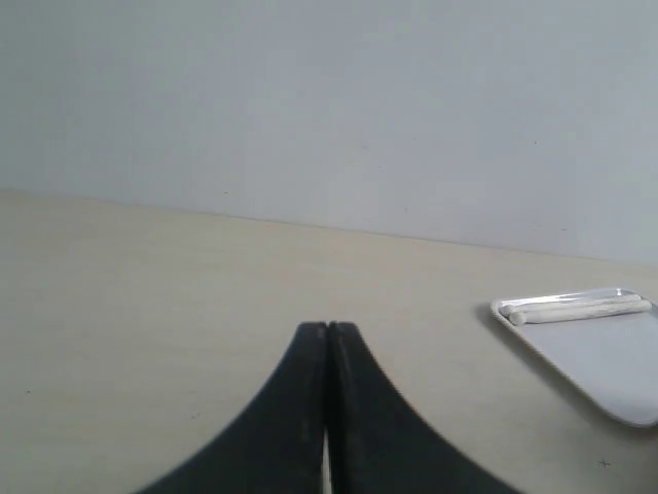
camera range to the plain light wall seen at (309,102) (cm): 64.5
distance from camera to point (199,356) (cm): 43.4
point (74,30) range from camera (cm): 58.2
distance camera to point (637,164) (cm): 73.7
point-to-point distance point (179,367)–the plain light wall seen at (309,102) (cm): 36.9
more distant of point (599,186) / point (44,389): point (599,186)
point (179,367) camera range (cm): 41.8
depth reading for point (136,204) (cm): 68.0
